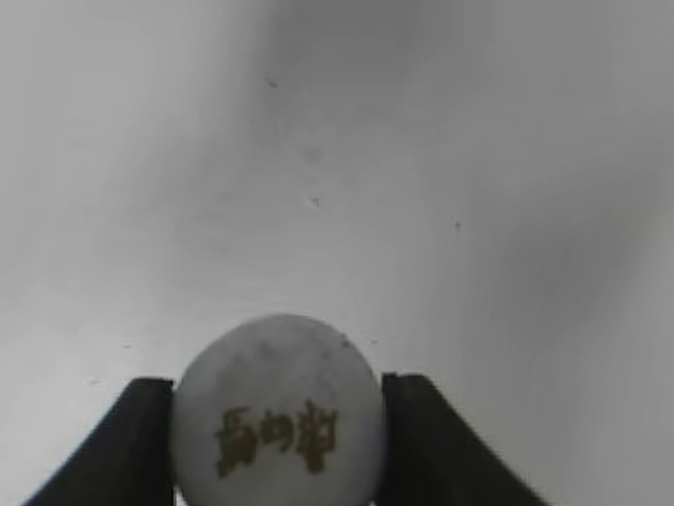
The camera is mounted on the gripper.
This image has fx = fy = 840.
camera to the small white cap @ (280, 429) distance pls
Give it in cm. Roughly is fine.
10 cm.
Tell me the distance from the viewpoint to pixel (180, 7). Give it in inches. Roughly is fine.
7 in.
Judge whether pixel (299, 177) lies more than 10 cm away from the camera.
Yep.
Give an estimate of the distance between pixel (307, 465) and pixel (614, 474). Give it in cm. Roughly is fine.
12 cm.
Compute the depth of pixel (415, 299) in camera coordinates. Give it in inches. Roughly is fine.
7 in.
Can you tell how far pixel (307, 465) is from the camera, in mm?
101 mm.
